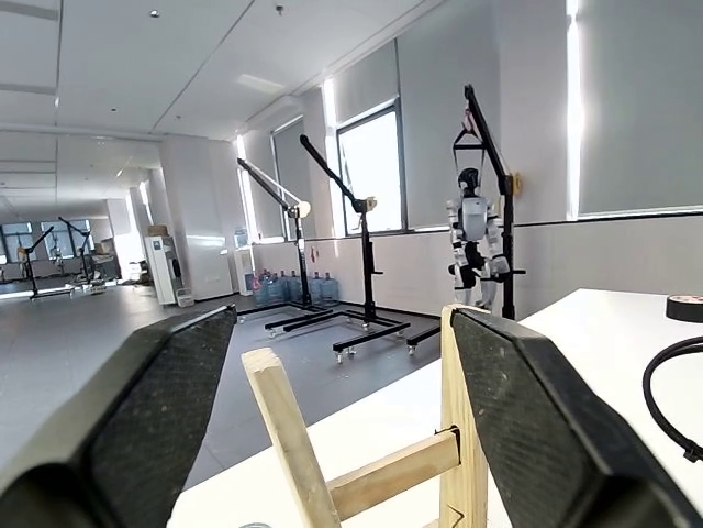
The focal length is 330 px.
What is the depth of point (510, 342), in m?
0.070
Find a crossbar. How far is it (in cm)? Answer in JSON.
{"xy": [383, 472], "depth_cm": 18.6}
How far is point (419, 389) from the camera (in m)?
0.550
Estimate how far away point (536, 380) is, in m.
0.063
